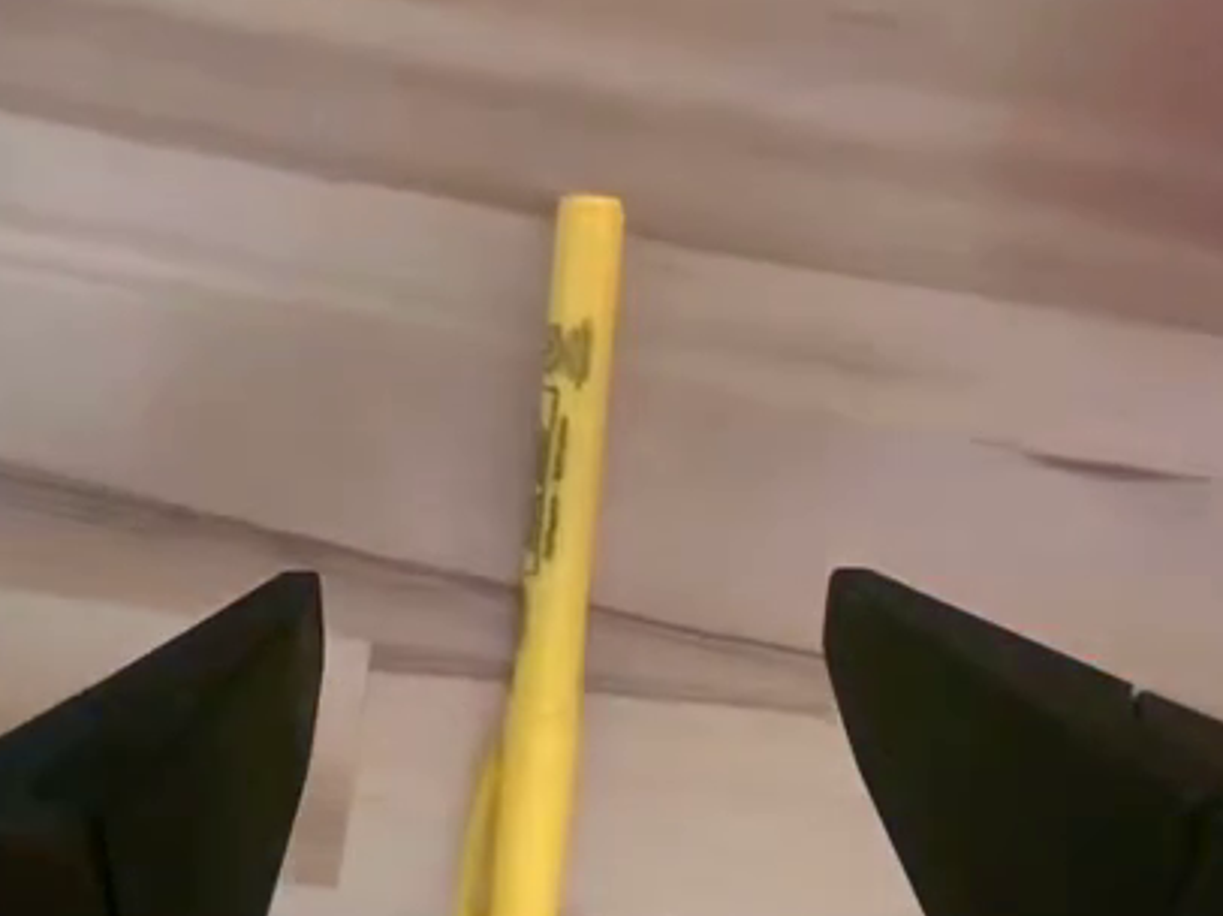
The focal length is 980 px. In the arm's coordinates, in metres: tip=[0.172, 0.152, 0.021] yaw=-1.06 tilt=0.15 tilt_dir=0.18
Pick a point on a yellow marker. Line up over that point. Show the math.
Yellow marker: pixel (525, 790)
Where the gripper would land: (554, 530)
Error right in the picture ≈ -0.004 m
Error up in the picture ≈ -0.044 m
Picture right, in the arm's axes = (cos(yaw), sin(yaw)) = (cos(-1.06), sin(-1.06)) = (0.489, -0.872)
Picture up, in the arm's axes = (-sin(yaw), cos(yaw)) = (0.872, 0.489)
Move = error right · picture right + error up · picture up = -0.004 · (0.489, -0.872) + (-0.044) · (0.872, 0.489) = (-0.040, -0.018) m
New position = tip + move = (0.172, 0.152) + (-0.040, -0.018) = (0.132, 0.134) m
Distance to move = √((-0.040)² + (-0.018)²) = 0.044 m
Lined up to begin with (within 0.02 m)? 0.044 ≥ 0.02, so no
